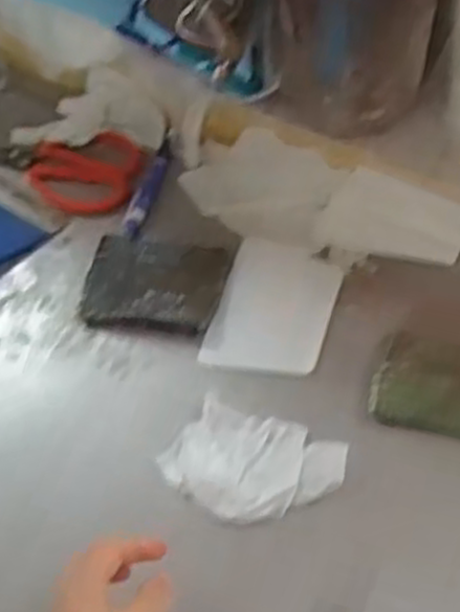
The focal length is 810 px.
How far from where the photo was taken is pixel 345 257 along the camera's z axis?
71.6 cm

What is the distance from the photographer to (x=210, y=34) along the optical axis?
712 millimetres

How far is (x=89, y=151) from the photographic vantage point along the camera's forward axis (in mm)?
794

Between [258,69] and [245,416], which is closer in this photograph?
[245,416]

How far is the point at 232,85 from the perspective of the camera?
727 millimetres

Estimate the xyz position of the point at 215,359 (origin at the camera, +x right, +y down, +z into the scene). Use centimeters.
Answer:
(-1.1, 4.4, 66.3)

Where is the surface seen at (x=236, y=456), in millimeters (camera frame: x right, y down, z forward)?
(5, 115, 615)

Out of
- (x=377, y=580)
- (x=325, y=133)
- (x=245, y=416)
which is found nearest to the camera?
(x=377, y=580)

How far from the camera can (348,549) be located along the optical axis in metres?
0.568

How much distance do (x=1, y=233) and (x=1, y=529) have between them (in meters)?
0.267

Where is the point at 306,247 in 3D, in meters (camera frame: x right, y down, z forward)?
(0.069, -0.052, 0.724)

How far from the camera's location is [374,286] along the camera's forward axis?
2.288 ft

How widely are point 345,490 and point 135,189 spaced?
34.4 cm

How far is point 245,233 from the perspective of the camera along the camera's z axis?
2.463ft

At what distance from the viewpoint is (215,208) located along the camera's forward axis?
0.766 metres

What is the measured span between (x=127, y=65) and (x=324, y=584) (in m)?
0.472

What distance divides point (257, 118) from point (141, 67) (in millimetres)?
108

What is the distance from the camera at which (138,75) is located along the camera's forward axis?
739 mm

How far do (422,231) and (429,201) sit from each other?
0.087ft

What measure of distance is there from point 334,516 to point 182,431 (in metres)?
0.134

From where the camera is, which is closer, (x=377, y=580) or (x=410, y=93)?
(x=377, y=580)

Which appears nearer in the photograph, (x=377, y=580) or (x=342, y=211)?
(x=377, y=580)

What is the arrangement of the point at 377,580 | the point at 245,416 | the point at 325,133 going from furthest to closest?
the point at 325,133 → the point at 245,416 → the point at 377,580
